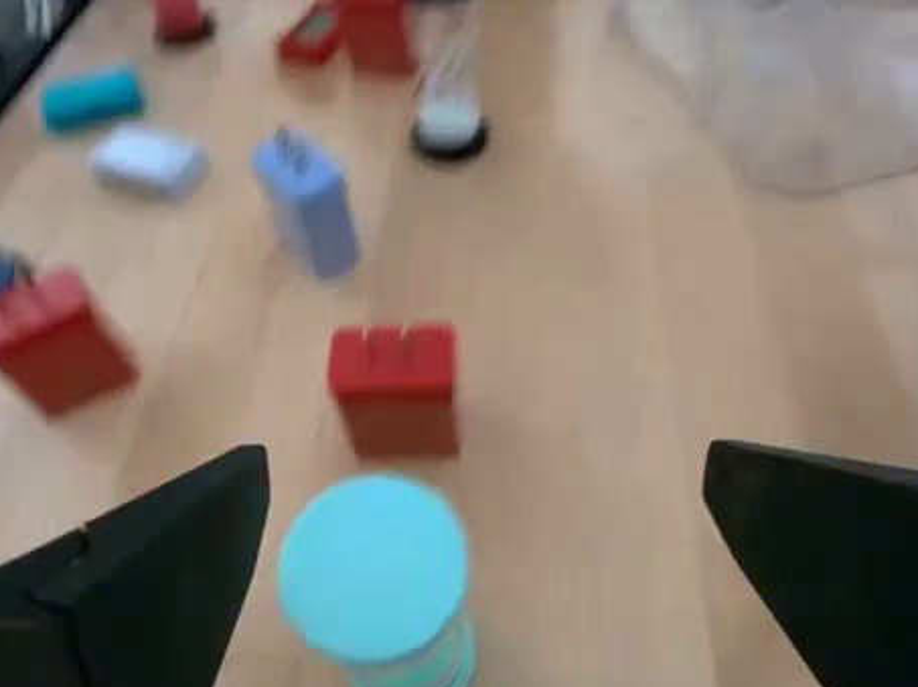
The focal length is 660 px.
(1) am I lined up on the teal cylinder @ (375,546) to within 2 centimeters
Solution: No.
(2) What vertical offset, in the gripper frame, lies between the blue block @ (86,100) and the gripper's approach axis? Answer in centimetres.
Solution: Up by 6.8 centimeters.
(3) Along the gripper's pointing direction, how far is the fingertip plane from the teal cylinder @ (375,546)? Answer in centimetres.
Solution: 3.0 centimeters.
(4) Relative to the hand, does the blue block @ (86,100) fall on the left or right?
Solution: Left.
(5) How deep is the blue block @ (86,100) relative to the fingertips, in the gripper's pointing direction? Answer in centimetres.
Solution: 35.7 centimeters.
